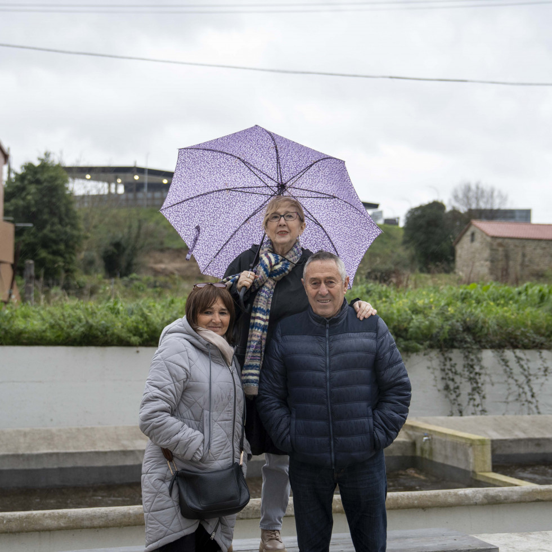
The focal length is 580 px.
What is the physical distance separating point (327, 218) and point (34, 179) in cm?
2448

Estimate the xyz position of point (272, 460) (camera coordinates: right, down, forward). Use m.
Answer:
(-0.02, 0.95, 2.96)

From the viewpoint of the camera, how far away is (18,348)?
7.84 metres

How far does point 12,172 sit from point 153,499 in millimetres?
27095

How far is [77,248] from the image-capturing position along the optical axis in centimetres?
2522

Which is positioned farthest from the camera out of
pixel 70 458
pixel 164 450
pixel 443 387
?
pixel 443 387

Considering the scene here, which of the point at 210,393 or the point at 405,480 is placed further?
the point at 405,480

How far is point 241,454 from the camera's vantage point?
8.33 feet

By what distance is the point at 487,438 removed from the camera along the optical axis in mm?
6016

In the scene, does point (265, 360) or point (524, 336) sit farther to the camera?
point (524, 336)

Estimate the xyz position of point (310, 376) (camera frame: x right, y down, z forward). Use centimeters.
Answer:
(15, 43, 250)

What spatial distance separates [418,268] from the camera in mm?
32844

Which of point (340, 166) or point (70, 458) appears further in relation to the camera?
point (70, 458)

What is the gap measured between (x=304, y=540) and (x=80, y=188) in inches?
1165

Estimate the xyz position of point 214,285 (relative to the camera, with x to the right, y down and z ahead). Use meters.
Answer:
(-0.28, 0.04, 2.60)

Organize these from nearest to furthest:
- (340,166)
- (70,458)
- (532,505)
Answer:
(340,166)
(532,505)
(70,458)

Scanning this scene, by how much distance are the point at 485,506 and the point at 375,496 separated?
8.66 feet

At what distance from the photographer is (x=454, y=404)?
28.9 feet

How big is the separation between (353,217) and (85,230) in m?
26.5

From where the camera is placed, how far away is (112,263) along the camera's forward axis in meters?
29.5

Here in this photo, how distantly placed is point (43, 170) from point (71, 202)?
6.19 ft

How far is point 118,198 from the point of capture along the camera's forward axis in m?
34.2

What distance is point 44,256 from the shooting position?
76.7 ft
